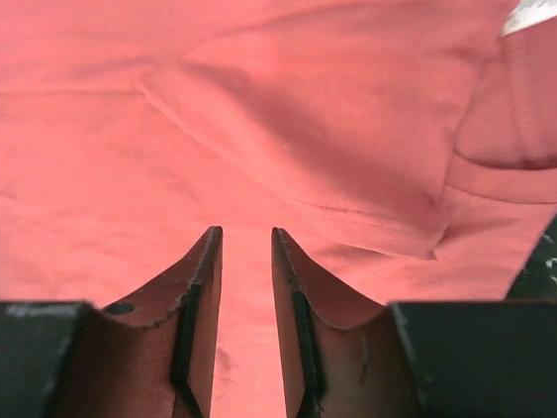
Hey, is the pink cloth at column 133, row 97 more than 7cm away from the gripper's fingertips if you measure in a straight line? yes
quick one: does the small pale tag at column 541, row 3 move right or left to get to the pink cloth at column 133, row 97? left
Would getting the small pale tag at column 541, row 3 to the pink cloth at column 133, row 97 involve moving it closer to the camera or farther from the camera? farther
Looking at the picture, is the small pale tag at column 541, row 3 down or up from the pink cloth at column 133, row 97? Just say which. up
